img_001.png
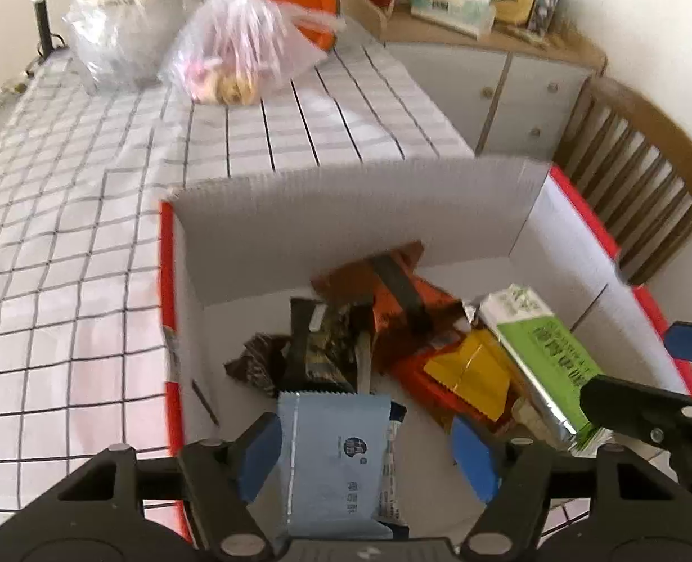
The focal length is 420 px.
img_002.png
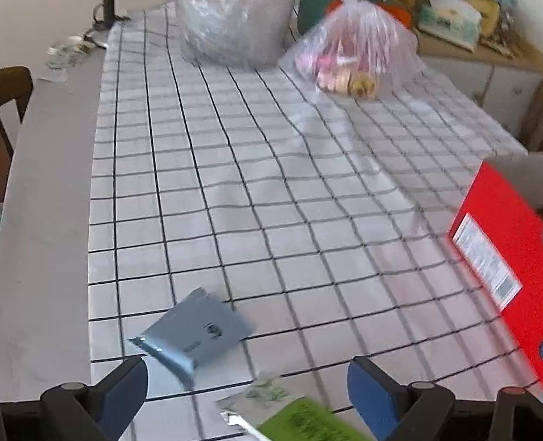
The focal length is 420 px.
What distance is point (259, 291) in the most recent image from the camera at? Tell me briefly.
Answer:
About 0.36 metres from the camera.
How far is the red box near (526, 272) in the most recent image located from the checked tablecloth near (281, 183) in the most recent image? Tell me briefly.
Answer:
approx 0.28 metres
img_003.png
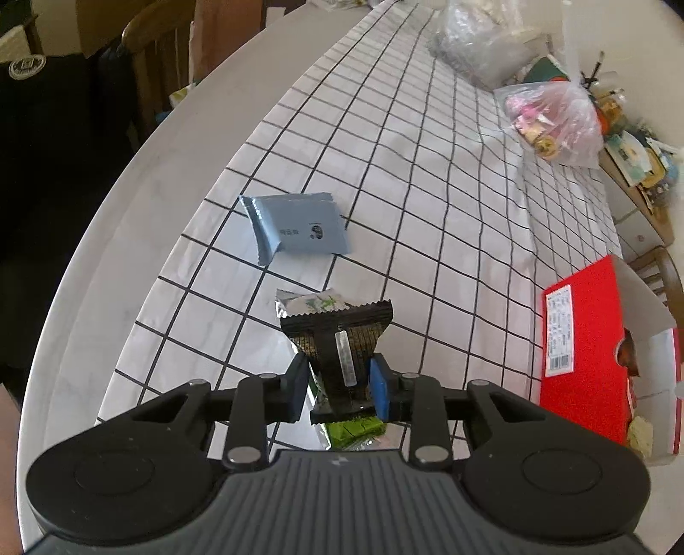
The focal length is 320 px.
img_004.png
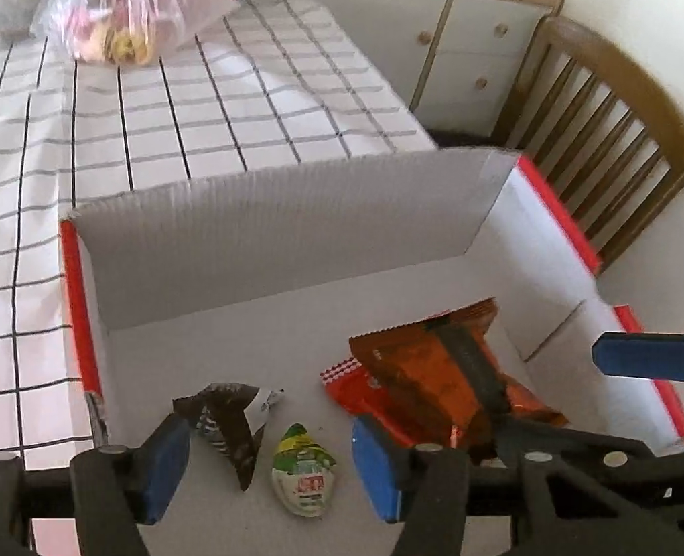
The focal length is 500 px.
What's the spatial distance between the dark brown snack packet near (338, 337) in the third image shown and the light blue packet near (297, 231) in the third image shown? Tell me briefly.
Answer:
I'd say 0.12 metres.
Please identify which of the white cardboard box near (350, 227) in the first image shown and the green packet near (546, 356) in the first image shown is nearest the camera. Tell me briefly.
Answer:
The green packet is in front.
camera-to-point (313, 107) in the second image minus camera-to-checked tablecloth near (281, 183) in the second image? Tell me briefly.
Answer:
Point (313, 107) in the second image is farther by 0.13 metres.
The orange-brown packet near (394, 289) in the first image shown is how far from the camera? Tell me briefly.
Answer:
Depth: 0.26 metres.
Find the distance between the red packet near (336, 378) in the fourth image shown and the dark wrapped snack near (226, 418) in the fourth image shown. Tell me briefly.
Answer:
0.08 metres
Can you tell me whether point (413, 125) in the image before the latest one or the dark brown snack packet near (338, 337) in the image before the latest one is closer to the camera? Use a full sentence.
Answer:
The dark brown snack packet near (338, 337) in the image before the latest one is nearer.
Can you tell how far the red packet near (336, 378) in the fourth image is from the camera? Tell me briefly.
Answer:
About 0.30 metres from the camera.
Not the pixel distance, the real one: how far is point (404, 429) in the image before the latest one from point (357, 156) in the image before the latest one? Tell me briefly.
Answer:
The distance is about 0.26 metres.
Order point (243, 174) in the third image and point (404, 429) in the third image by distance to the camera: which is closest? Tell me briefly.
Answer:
It's point (404, 429) in the third image.
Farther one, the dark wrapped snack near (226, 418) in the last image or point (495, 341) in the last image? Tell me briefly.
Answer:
That's point (495, 341) in the last image.
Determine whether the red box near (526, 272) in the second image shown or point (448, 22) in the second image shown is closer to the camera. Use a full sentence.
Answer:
The red box near (526, 272) in the second image shown is nearer the lens.
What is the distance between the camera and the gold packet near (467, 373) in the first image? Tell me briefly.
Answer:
0.24 metres or so.
